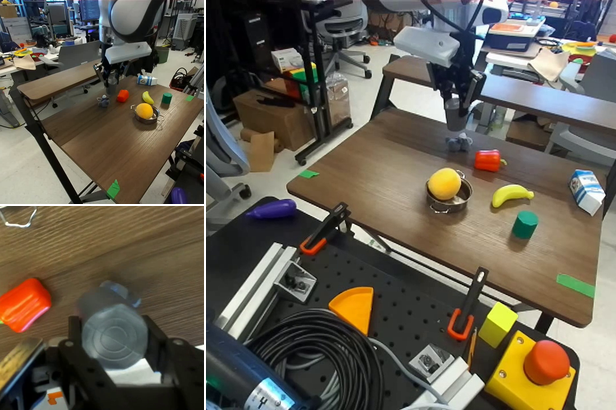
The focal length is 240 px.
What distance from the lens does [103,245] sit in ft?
0.83

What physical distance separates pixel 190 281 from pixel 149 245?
0.212ft

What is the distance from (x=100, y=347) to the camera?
6.11 inches

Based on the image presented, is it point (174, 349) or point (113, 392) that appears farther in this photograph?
point (174, 349)

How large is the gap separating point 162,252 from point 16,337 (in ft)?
0.67

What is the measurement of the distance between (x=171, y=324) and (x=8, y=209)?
22.6 cm

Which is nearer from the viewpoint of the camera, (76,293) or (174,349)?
(174,349)

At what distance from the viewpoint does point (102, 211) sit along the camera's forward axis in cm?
23.8

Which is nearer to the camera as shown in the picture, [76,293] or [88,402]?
[88,402]

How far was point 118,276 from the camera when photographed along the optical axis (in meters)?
0.27

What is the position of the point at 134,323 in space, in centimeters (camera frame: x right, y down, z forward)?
(2.0, 1.0, 15.6)

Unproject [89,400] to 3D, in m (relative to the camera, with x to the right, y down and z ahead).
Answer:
(-0.004, 0.031, 0.082)

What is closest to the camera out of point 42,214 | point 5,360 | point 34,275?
point 5,360

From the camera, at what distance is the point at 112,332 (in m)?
0.15

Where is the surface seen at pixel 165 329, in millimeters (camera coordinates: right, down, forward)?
(78, 26, 312)

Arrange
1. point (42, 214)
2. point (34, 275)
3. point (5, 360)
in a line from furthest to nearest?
1. point (34, 275)
2. point (42, 214)
3. point (5, 360)

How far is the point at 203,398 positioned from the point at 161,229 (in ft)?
0.66

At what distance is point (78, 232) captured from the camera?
0.807ft

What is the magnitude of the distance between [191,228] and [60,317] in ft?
0.56

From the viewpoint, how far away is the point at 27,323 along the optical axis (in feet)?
0.84

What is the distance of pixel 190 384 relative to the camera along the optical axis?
0.09 meters

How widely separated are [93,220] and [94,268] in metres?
0.05

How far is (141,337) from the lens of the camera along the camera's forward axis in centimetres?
15.7
